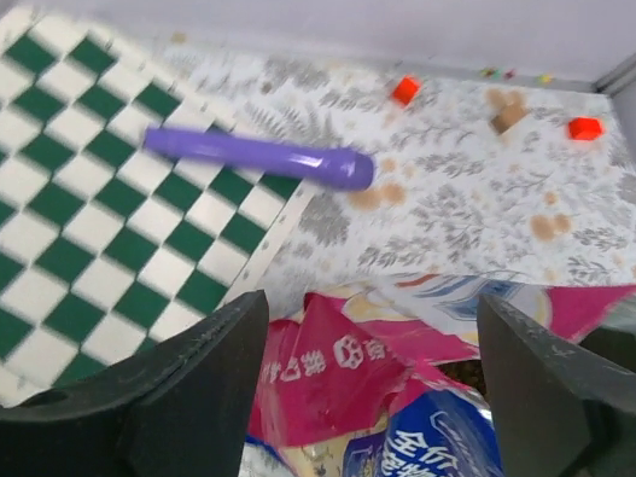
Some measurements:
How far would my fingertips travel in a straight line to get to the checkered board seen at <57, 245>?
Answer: Approx. 40.5 cm.
